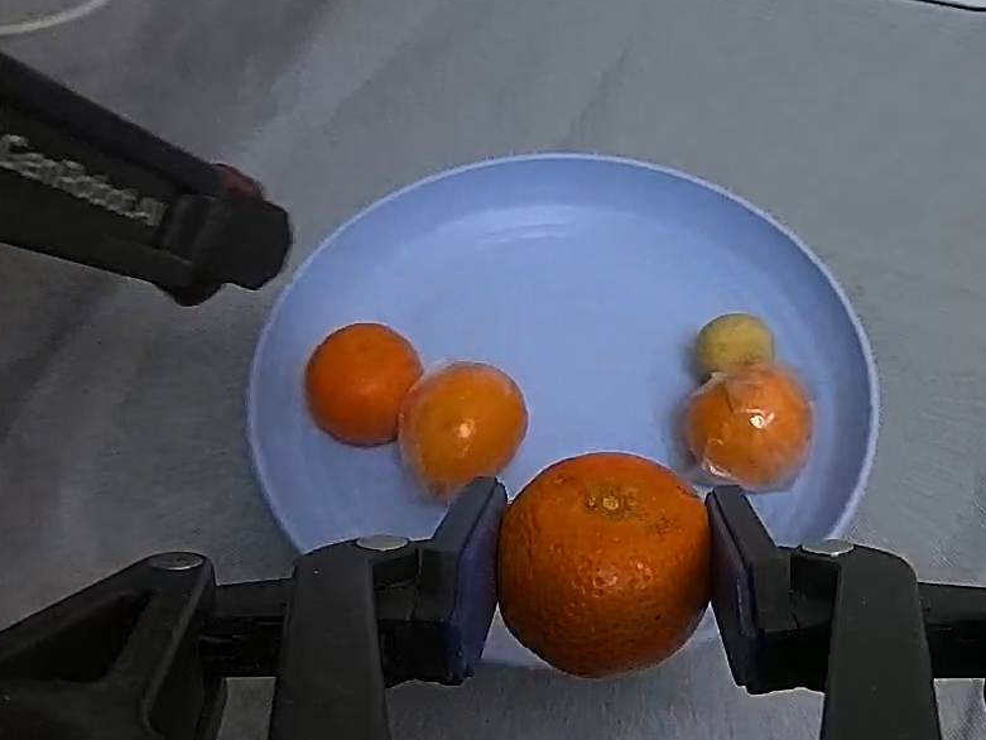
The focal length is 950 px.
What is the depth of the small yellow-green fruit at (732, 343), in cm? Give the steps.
Actual size ≈ 2.6 cm
Opposite edges: (694, 353), (771, 333)
Size in pixels = √((771 − 694)² + (353 − 333)²) = 80 px
Depth = focal length × actual size ÷ size in pixels = 950 × 2.6 ÷ 80 = 30.9 cm
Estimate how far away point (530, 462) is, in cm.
29.7
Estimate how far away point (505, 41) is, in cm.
46.8
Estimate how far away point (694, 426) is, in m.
0.287
